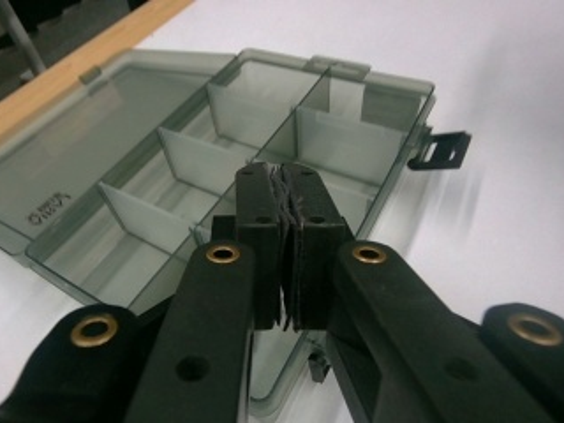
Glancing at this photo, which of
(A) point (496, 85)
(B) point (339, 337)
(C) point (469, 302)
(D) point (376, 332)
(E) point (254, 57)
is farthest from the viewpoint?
(A) point (496, 85)

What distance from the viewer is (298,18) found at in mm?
390

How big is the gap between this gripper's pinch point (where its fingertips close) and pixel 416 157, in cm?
12.6

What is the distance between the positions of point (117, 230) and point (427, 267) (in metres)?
0.172

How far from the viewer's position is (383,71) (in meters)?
0.316

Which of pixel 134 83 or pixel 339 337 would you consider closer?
pixel 339 337

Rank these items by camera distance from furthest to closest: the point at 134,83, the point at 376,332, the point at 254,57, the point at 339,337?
1. the point at 134,83
2. the point at 254,57
3. the point at 339,337
4. the point at 376,332

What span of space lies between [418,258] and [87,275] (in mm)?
176

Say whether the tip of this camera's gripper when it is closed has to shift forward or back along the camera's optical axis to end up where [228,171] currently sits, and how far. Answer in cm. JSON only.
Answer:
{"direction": "forward", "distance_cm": 10.3}

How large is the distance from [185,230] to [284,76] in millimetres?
143

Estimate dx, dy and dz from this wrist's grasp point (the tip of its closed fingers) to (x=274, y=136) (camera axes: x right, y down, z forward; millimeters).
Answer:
(0, -36, 98)

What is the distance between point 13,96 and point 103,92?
0.132 metres

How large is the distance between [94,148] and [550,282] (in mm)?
286

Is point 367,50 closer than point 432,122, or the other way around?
point 432,122

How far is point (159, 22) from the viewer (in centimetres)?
44.8

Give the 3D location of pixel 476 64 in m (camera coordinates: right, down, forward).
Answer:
(0.153, -0.117, 0.315)

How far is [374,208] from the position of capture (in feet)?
0.564

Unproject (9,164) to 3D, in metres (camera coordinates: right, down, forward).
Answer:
(-0.194, -0.033, 0.255)

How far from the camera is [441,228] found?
0.214m

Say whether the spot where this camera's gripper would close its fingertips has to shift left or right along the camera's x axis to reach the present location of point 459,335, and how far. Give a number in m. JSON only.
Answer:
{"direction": "right", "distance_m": 0.031}

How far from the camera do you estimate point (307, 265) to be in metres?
0.084

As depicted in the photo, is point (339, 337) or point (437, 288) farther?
point (437, 288)

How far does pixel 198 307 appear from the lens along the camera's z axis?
0.061m

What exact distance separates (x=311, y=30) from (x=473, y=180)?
223mm

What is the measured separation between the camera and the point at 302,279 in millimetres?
85

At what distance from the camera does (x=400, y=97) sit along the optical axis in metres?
0.237

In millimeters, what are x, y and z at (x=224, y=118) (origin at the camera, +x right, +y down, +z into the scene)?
(-39, -62, 253)
